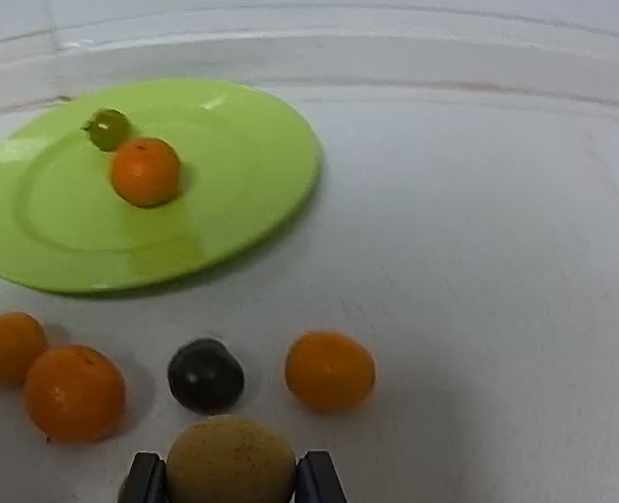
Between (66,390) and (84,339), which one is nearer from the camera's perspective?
(66,390)

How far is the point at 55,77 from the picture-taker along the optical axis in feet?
1.357

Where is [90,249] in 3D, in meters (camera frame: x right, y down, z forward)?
(-0.114, -0.002, 0.279)

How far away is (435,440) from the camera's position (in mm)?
208

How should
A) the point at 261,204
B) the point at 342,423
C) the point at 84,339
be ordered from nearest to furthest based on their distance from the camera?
1. the point at 342,423
2. the point at 84,339
3. the point at 261,204

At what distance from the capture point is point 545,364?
23.6 cm

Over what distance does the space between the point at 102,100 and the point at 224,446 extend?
0.342m

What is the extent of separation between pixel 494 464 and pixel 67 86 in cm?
41.0

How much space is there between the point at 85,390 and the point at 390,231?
0.587 ft

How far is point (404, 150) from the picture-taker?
36.4 cm

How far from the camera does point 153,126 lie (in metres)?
0.371

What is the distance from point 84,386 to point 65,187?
6.96 inches

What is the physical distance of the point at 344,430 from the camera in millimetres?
211

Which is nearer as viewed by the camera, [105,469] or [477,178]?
[105,469]

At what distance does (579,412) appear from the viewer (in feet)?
0.711

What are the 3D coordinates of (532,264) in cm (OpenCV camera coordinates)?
(11.9, 0.4, 28.5)

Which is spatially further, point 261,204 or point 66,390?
point 261,204

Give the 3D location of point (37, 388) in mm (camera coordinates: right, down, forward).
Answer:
(-99, 49, 186)

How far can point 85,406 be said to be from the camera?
18.5 centimetres

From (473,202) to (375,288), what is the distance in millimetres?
96

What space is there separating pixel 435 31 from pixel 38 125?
306 mm

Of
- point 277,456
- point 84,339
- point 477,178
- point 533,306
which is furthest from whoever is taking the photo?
point 477,178

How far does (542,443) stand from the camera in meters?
0.206
